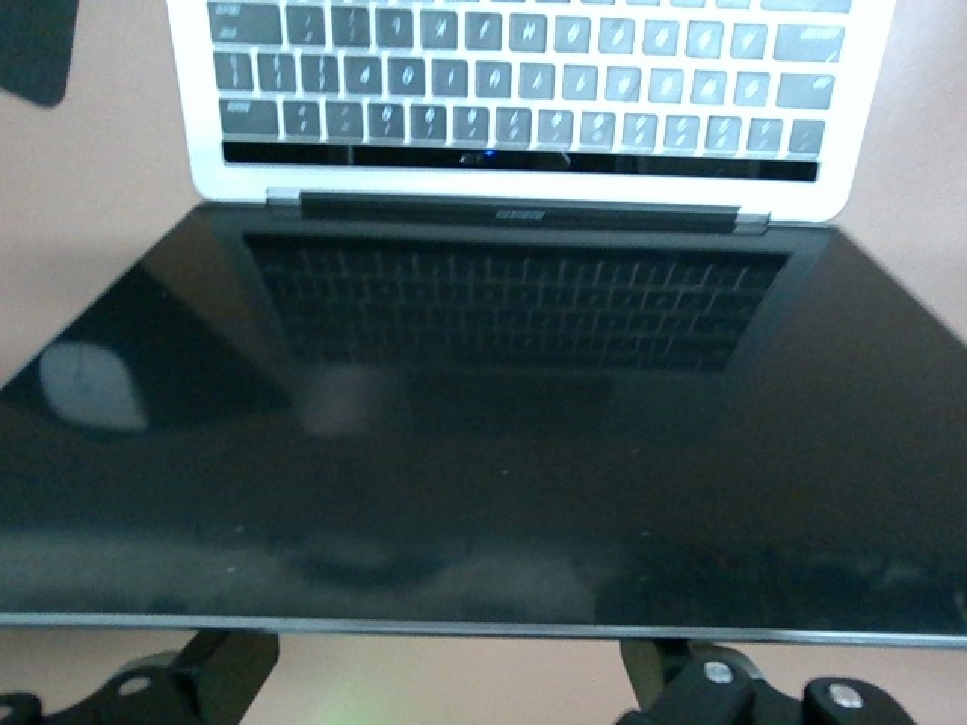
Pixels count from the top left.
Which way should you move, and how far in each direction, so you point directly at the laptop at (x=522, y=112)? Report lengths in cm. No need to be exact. Right by 2 centimeters / up by 17 centimeters
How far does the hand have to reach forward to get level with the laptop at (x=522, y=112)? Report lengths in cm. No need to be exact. 11 centimeters
